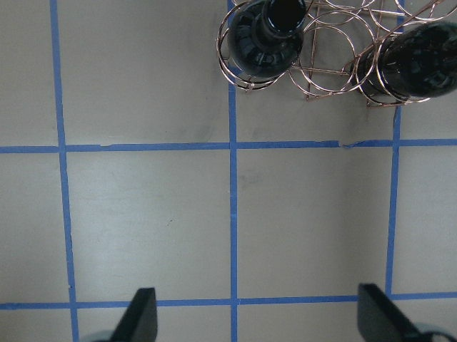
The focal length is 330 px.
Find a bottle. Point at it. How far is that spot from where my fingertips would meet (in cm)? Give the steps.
Where the fingertips would meet: at (254, 290), depth ≈ 16.0 cm
Bottle: at (260, 51), depth ≈ 29.3 cm
Ahead = object depth - fingertip depth = 29.3 - 16.0 = 13.3 cm
Right of the fingertips ≈ 1.6 cm
Down from the fingertips ≈ -16.3 cm
Distance = √(ahead² + right² + down²) = √(13.3² + 1.6² + (-16.3)²) = 21.1 cm
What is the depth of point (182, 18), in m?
0.458
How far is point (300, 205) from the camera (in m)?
0.493
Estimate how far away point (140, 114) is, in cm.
47.2
